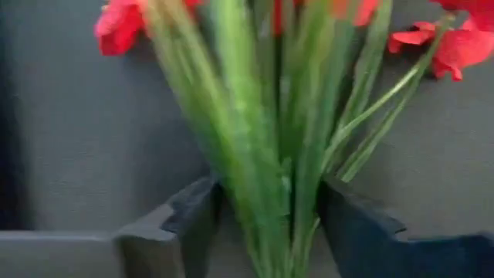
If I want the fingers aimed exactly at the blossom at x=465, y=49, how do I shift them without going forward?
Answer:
6.8 cm to the right; 5.6 cm up.
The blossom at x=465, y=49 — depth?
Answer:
8.9 cm.
